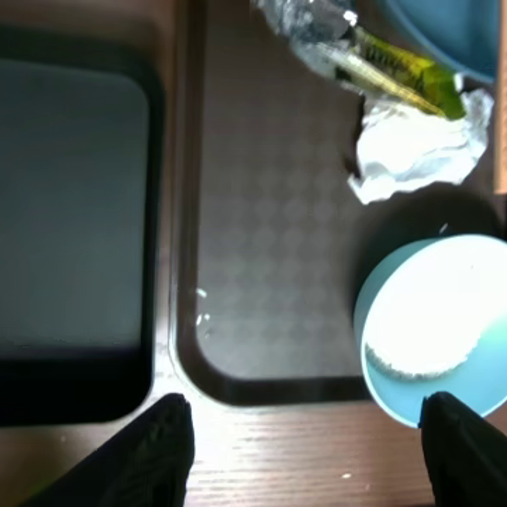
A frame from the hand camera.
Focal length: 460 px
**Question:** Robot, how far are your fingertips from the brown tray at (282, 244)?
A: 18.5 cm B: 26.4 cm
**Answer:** A

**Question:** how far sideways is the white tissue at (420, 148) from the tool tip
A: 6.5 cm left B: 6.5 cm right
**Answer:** B

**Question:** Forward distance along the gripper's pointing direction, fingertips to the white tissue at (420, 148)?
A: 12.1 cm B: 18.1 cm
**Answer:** B

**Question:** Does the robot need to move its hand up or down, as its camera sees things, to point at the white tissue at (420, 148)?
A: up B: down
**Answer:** A

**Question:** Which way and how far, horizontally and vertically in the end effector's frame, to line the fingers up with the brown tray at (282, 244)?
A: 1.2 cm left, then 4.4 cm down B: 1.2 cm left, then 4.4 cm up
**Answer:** A

